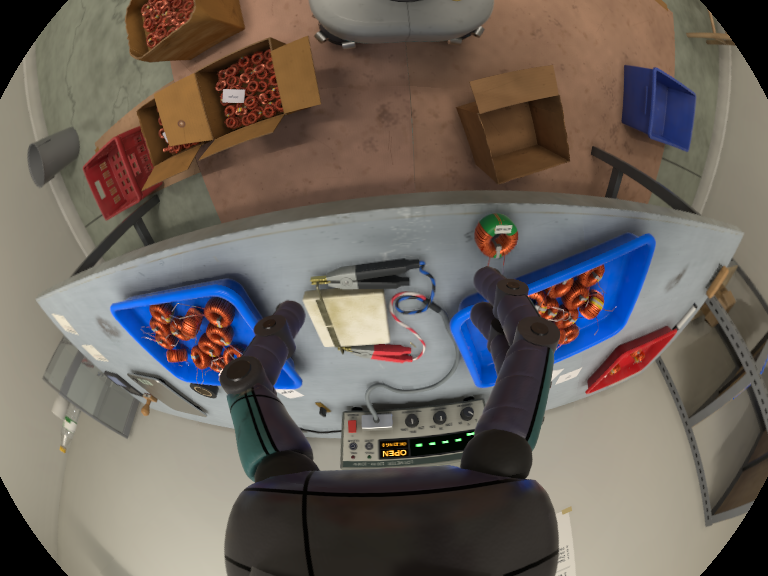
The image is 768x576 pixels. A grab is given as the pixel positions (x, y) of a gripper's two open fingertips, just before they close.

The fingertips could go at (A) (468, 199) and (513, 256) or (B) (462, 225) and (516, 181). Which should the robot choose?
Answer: A

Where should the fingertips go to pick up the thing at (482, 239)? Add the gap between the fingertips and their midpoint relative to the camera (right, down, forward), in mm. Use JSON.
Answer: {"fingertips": [[466, 249], [520, 212]], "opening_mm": 57, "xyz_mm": [90, -47, 197]}

